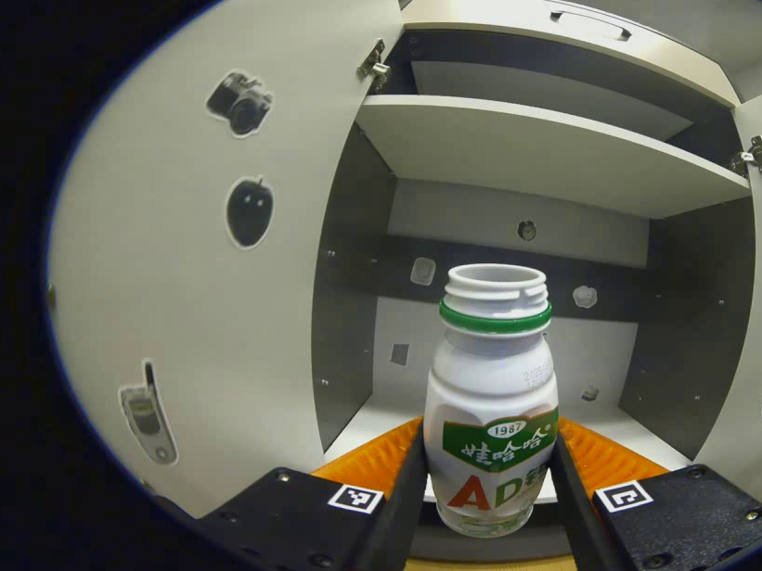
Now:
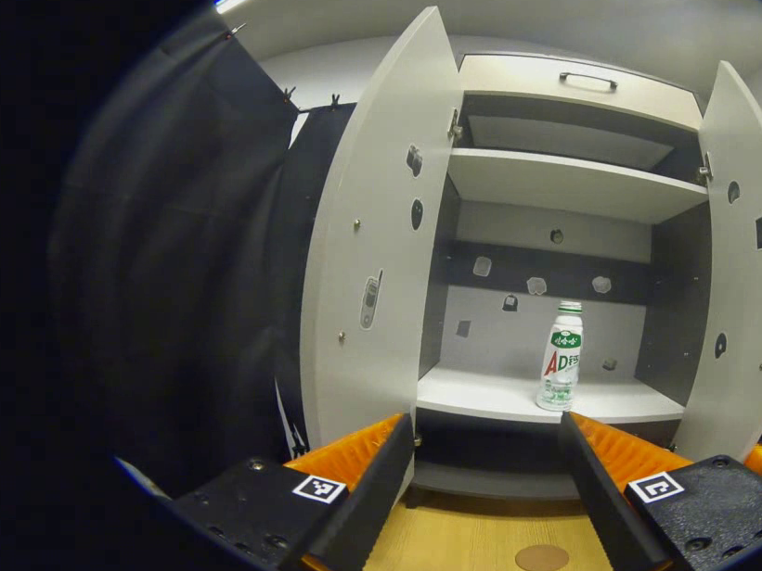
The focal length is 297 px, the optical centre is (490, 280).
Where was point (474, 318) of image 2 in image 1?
[413, 340]
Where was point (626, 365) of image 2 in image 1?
[609, 394]
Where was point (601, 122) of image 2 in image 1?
[606, 78]
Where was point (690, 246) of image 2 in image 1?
[713, 255]
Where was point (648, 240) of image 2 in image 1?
[644, 239]
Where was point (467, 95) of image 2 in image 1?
[409, 30]
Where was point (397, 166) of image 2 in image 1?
[188, 113]
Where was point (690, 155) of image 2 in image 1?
[718, 134]
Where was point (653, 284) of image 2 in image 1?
[651, 297]
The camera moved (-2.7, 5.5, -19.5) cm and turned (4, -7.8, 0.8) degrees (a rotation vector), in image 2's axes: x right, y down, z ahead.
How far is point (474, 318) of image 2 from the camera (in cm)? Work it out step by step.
In image 1: (413, 340)
Lens distortion: too large to triangulate
Depth by eye ≈ 69.7 cm
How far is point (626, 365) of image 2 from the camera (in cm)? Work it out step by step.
In image 1: (609, 394)
Lens distortion: too large to triangulate
Depth by eye ≈ 68.8 cm
